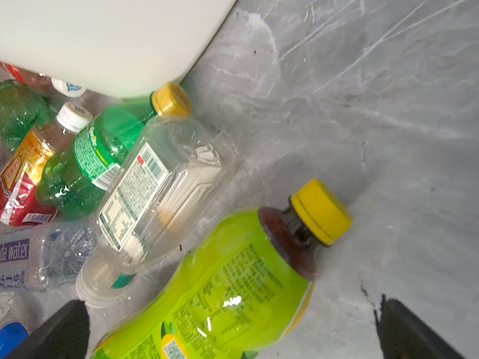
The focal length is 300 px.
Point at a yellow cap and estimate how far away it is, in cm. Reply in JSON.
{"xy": [323, 212], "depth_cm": 14.6}
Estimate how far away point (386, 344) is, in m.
0.090
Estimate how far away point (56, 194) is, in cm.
25.6
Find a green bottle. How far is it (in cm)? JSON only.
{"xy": [79, 173], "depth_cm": 24.2}
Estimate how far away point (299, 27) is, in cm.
22.6
